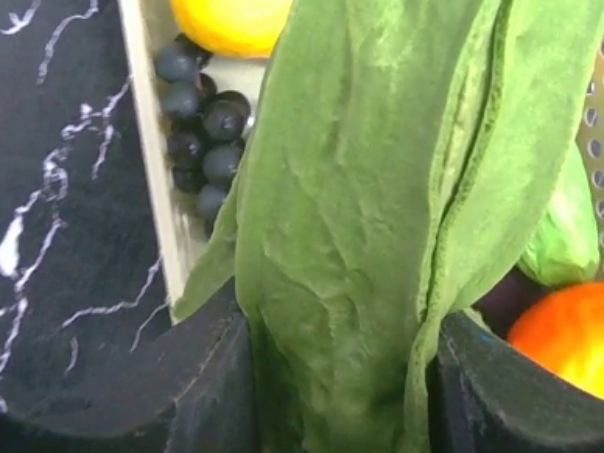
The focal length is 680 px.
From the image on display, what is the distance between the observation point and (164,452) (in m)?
0.06

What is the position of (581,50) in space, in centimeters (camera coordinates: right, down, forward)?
(4.4, -2.7, 10.1)

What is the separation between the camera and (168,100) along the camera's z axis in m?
0.29

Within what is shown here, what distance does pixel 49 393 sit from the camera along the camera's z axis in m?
0.32

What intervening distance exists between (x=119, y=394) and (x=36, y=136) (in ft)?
0.85

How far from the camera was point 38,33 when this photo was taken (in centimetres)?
30.7

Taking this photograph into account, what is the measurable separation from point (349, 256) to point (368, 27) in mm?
35

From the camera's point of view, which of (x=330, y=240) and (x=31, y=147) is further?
(x=31, y=147)

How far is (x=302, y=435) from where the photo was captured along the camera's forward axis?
0.378 ft

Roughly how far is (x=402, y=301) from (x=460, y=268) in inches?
0.46

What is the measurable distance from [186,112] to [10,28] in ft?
0.29

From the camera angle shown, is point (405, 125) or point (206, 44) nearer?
point (405, 125)

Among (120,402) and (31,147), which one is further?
(31,147)

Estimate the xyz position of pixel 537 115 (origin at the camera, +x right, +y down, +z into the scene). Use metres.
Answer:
(0.037, -0.017, 0.102)

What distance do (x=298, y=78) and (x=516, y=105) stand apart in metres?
0.03

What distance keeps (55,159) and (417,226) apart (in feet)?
0.82

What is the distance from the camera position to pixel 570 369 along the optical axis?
24.5 cm

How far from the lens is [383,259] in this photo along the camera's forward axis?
0.337ft

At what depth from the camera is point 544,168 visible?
0.353 ft

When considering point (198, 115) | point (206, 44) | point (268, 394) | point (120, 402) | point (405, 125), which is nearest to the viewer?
point (120, 402)

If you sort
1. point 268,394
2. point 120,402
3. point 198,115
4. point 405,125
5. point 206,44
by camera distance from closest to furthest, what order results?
point 120,402
point 405,125
point 268,394
point 206,44
point 198,115

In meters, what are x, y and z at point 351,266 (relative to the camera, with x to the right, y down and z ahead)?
(0.008, 0.006, 0.105)

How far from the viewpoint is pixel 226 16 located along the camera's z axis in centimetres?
26.2
